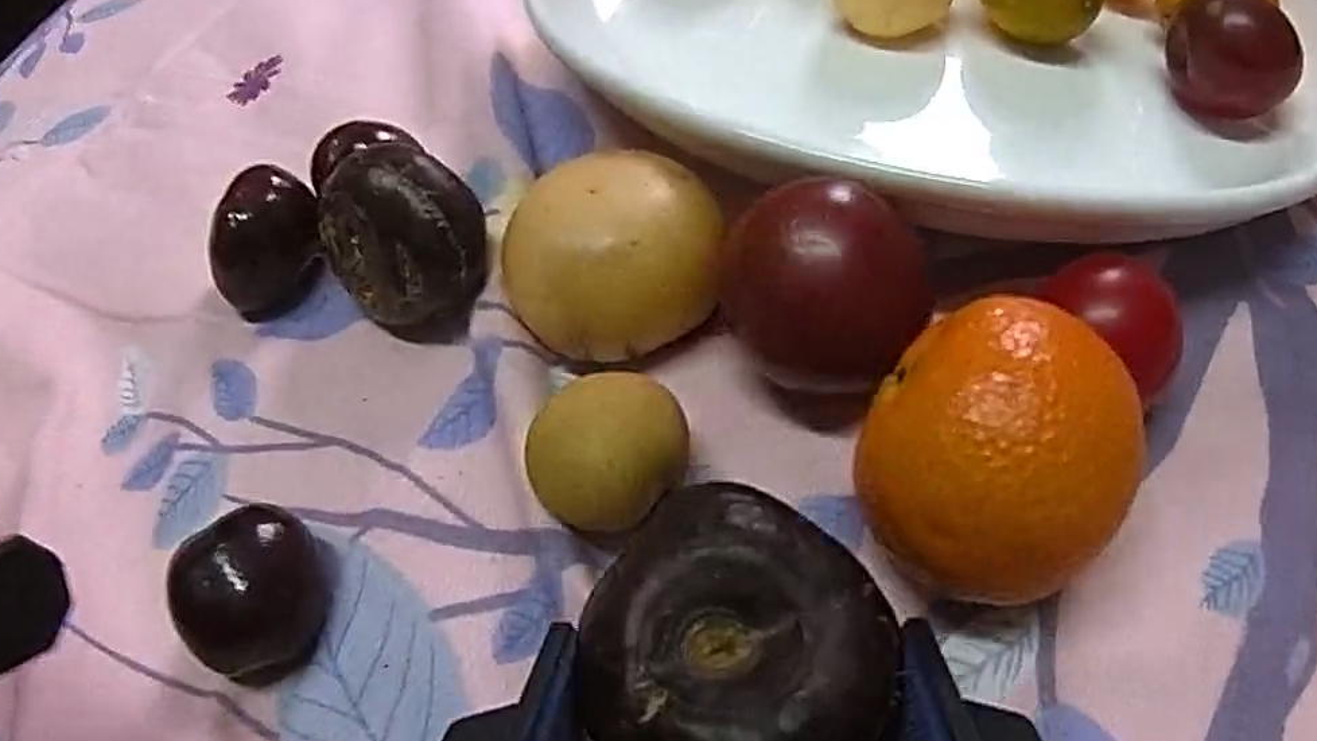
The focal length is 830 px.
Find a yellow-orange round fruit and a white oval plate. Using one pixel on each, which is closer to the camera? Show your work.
Yellow-orange round fruit: pixel (998, 462), depth ≈ 10.8 cm
White oval plate: pixel (983, 135), depth ≈ 19.2 cm
Compare the depths: 10.8 < 19.2
Answer: yellow-orange round fruit
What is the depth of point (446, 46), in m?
0.237
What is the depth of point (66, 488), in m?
0.151
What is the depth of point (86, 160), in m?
0.236
